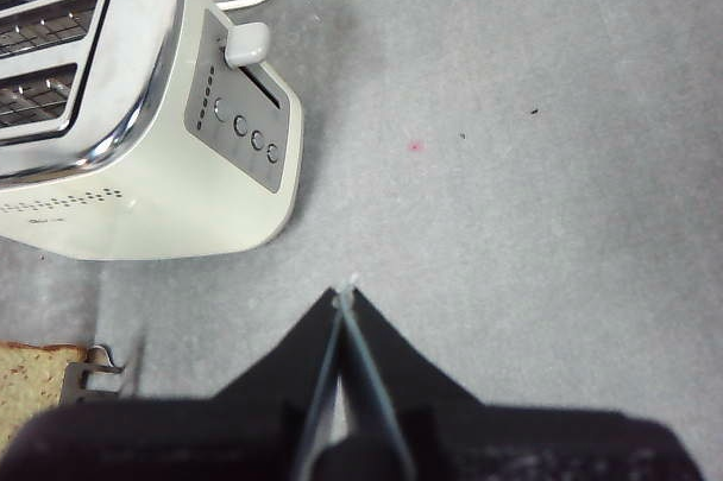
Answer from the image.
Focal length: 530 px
Is the button at column 249, row 43 to your left, gripper-wise?
Answer: yes
Tool tip moves 20 in along its heading. Still short of the button at column 249, row 43 afterwards?
Answer: no
